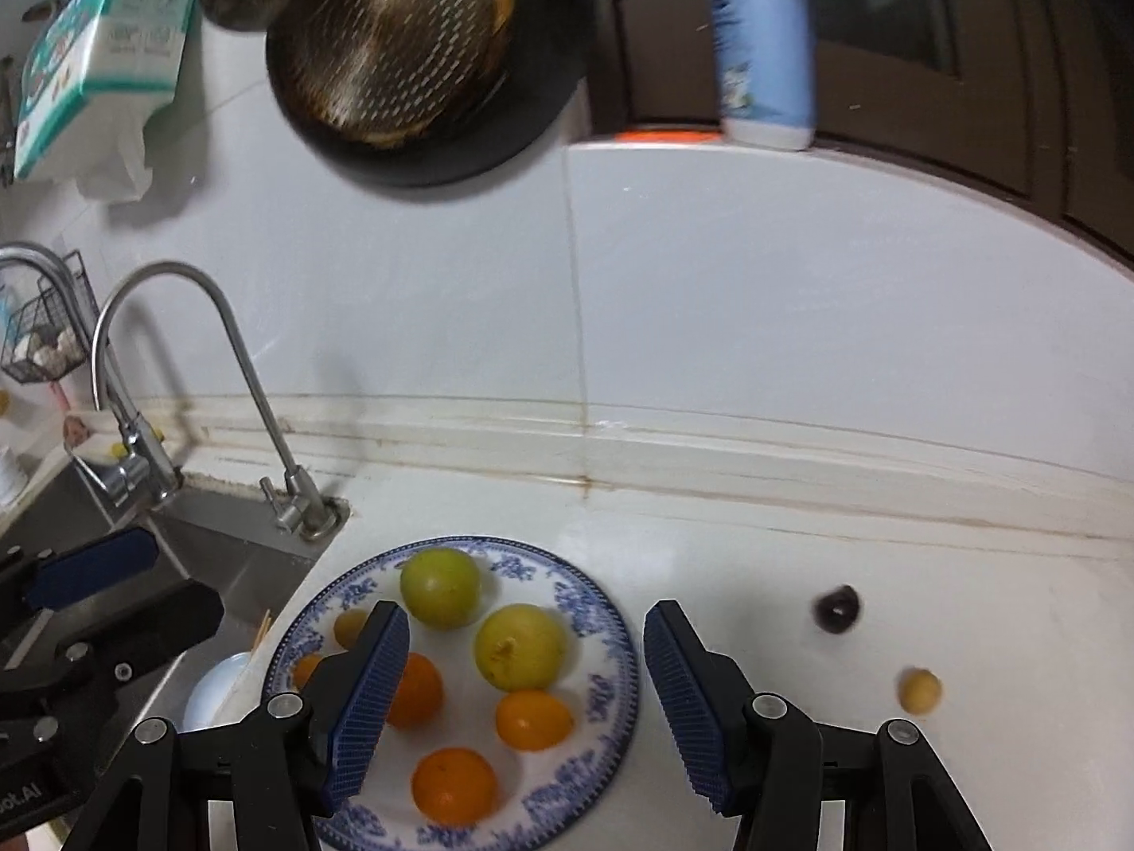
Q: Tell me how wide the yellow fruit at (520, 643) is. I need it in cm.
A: 4.5
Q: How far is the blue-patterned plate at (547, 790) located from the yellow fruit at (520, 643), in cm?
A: 7.5
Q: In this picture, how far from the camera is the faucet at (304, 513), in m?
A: 0.380
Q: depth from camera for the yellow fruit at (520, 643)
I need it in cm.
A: 22.8
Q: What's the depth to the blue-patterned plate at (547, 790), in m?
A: 0.198
